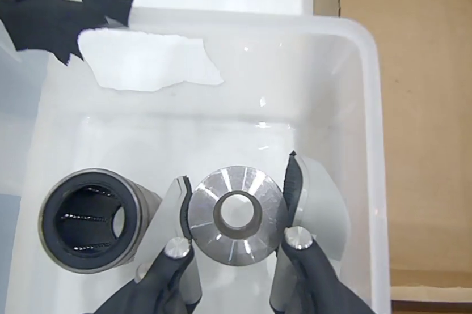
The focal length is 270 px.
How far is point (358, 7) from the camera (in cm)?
23.8
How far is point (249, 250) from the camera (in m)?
0.110
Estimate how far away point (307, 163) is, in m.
0.115
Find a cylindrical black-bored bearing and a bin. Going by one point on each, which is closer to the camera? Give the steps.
Cylindrical black-bored bearing: pixel (89, 219), depth ~ 15.0 cm
Bin: pixel (359, 128), depth ~ 12.4 cm
Compare the depths: 12.4 < 15.0
Closer to the camera: bin
